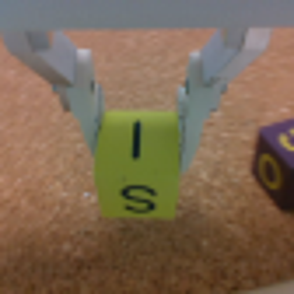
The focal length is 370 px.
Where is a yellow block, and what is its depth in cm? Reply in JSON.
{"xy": [138, 155], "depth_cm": 16.1}
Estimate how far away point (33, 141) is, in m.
0.261
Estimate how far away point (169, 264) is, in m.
0.189
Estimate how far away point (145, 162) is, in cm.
16.1
